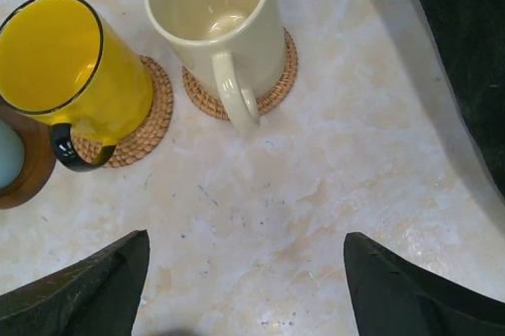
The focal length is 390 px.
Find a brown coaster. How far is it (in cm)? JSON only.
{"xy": [139, 144], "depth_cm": 33.0}
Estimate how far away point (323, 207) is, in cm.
29.9
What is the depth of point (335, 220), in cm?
29.5
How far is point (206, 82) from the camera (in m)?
0.284
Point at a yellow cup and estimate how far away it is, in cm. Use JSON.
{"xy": [61, 68], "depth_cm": 31.6}
